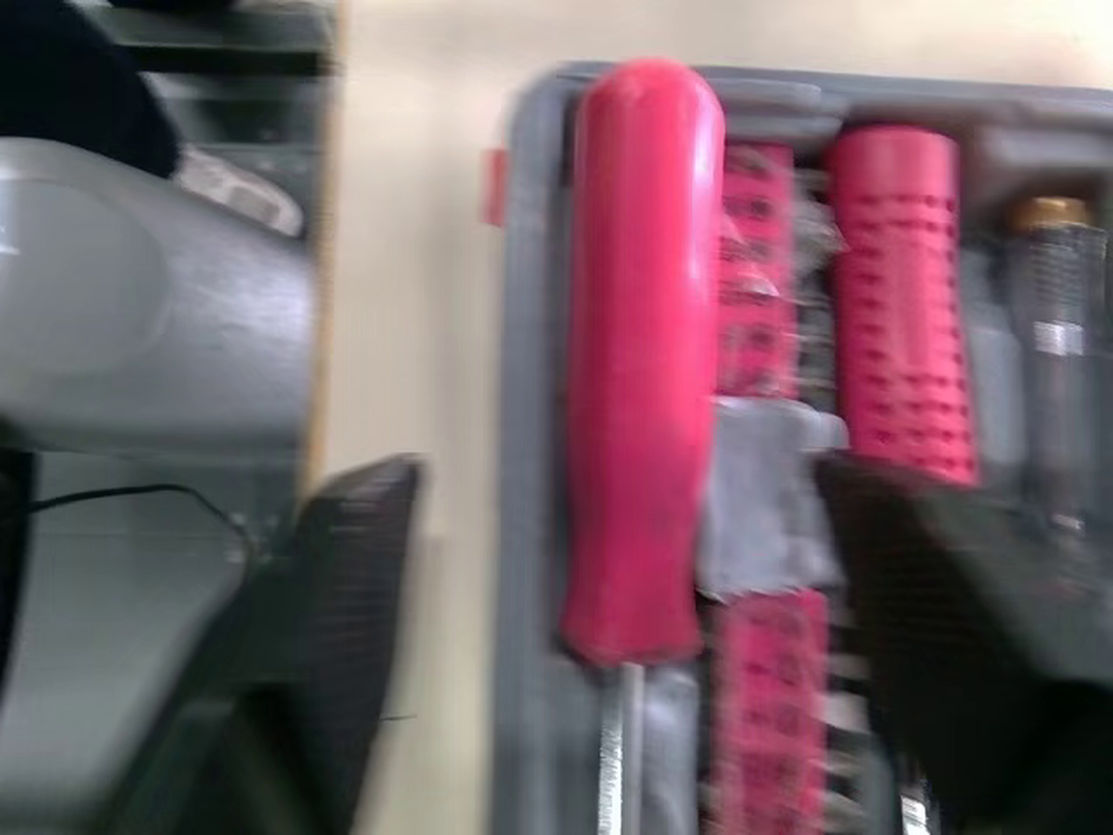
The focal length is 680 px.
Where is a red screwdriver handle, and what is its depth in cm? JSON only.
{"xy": [640, 348], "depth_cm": 10.4}
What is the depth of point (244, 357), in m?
0.231
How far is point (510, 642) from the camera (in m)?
0.111
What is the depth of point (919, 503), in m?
0.075
